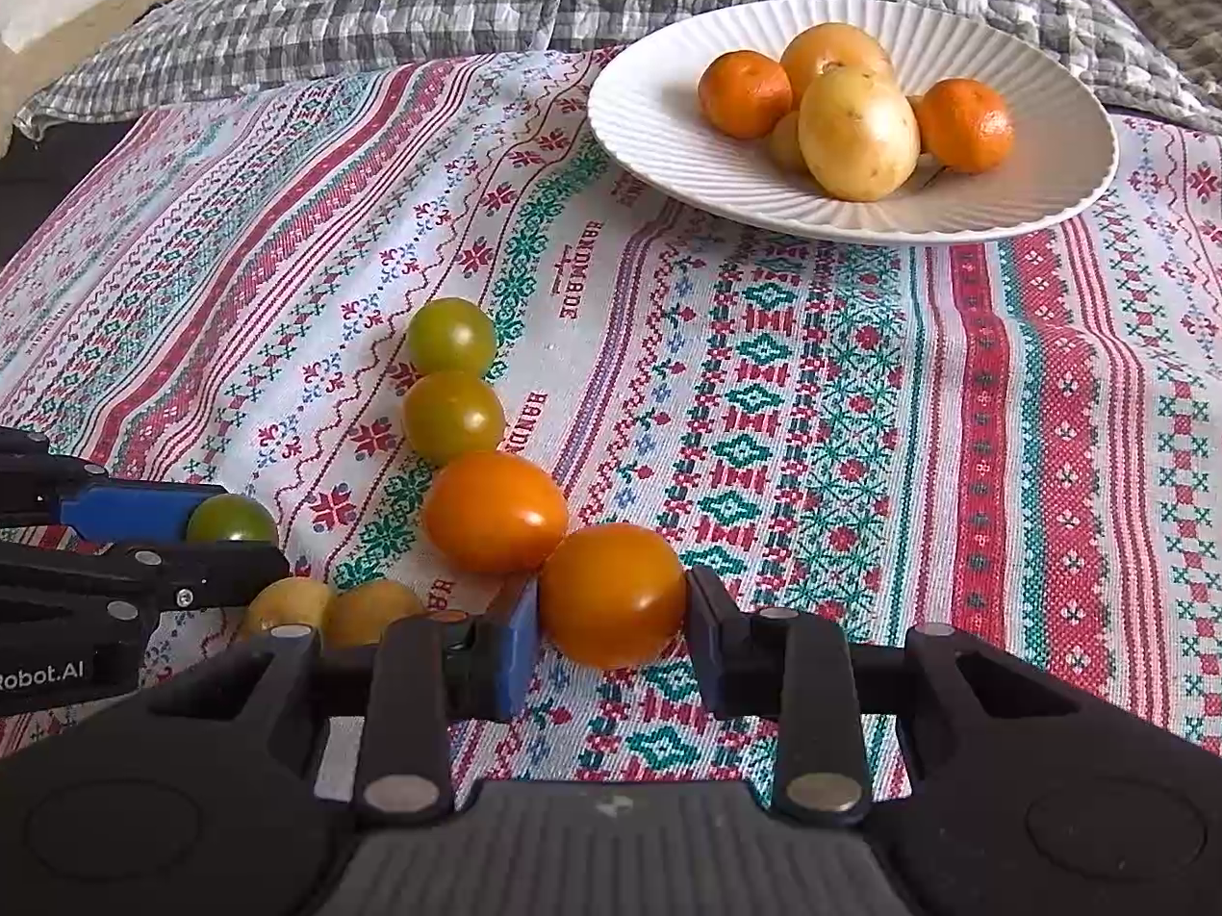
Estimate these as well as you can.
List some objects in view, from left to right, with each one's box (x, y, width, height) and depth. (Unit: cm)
1. small brown potato: [237, 576, 99, 64], 16.5 cm
2. small brown potato: [323, 578, 102, 71], 16.1 cm
3. small brown potato: [767, 111, 42, 64], 26.0 cm
4. small brown potato: [781, 22, 115, 86], 25.9 cm
5. yellow potato: [798, 67, 122, 134], 22.4 cm

